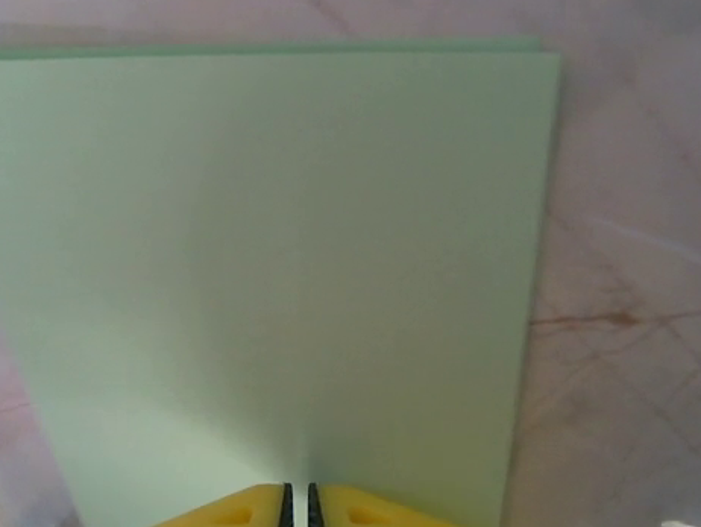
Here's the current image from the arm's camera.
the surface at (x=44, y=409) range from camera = 0.126 m
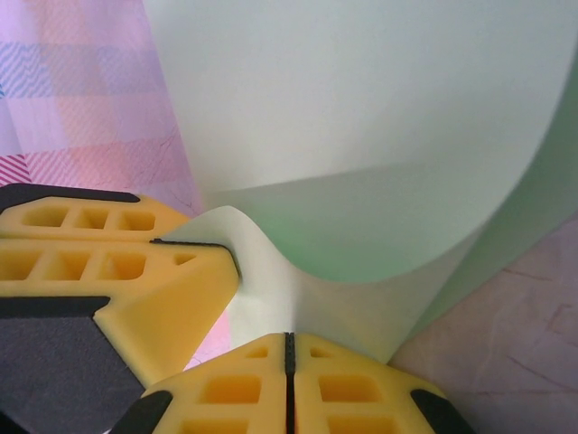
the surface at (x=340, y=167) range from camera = 0.069 m
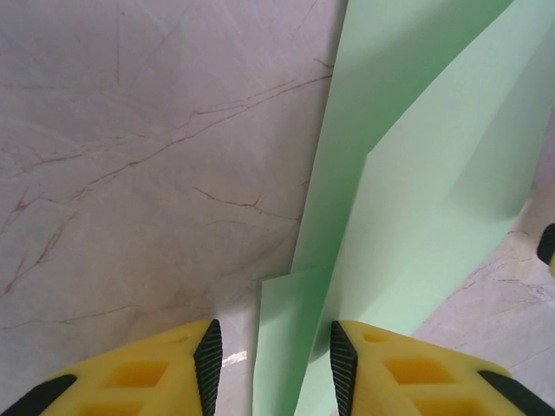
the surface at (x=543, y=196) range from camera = 0.144 m
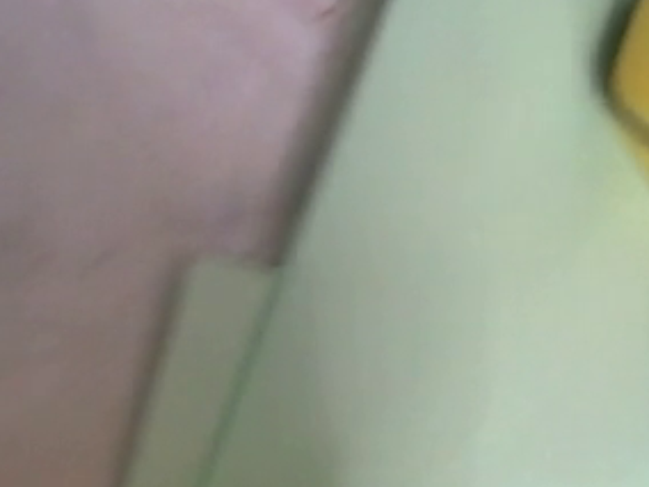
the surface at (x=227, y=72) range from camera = 0.071 m
